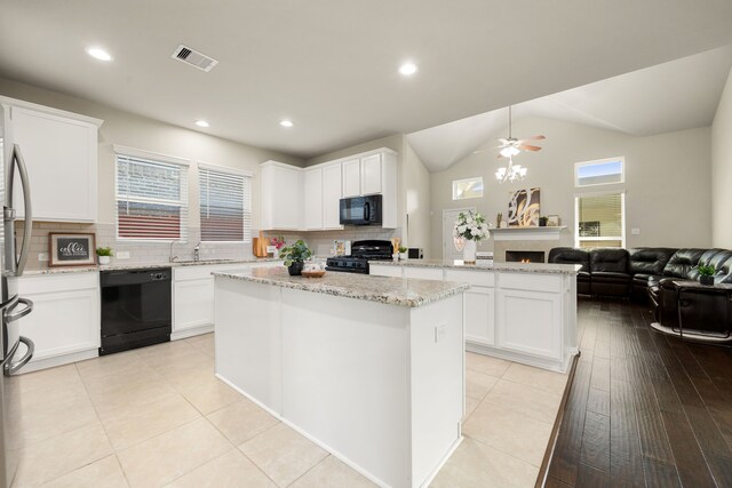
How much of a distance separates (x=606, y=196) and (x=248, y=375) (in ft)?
26.5

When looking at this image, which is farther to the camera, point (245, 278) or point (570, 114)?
point (570, 114)

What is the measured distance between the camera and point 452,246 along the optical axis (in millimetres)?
8953

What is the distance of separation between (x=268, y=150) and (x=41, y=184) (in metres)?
3.06

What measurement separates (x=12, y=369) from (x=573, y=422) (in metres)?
3.14

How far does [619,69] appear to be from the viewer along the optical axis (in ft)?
9.69

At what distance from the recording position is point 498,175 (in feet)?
20.5

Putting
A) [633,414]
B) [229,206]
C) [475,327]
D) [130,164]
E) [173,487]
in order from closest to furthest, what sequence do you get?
[173,487] → [633,414] → [475,327] → [130,164] → [229,206]

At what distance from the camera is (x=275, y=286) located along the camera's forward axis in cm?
203

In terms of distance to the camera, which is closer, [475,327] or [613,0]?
[613,0]

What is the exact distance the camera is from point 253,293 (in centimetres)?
223

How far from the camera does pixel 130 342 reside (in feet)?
11.0

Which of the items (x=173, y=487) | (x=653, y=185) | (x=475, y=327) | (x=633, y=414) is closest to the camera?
(x=173, y=487)

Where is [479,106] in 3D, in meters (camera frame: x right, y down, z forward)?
(1.44, -1.74, 3.82)

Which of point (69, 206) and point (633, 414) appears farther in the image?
point (69, 206)

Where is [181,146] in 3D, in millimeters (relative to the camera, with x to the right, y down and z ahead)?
(-2666, -1403, 4355)

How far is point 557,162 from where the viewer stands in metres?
7.43

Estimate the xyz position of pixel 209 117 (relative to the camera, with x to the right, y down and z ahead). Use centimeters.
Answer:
(-207, -168, 400)

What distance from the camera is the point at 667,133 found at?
20.4 feet

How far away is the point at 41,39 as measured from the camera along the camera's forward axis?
8.13 feet

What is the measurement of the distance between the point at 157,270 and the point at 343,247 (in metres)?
2.65

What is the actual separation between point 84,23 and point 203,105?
1.39 m

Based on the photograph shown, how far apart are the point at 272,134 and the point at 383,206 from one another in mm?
2064
